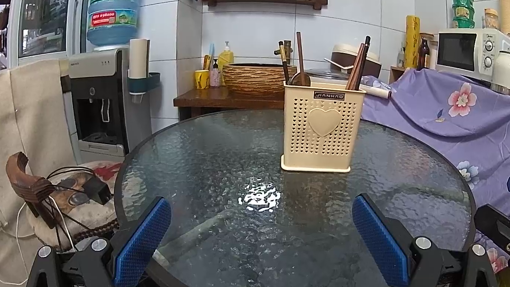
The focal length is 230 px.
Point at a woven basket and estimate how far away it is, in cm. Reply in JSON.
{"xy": [249, 78], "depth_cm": 101.1}
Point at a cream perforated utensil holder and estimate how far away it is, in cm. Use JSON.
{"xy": [323, 115], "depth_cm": 37.4}
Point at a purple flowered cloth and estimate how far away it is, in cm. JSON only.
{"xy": [436, 108], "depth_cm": 82.1}
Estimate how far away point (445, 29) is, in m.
0.85
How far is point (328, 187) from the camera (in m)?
0.37
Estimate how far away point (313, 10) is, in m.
1.27
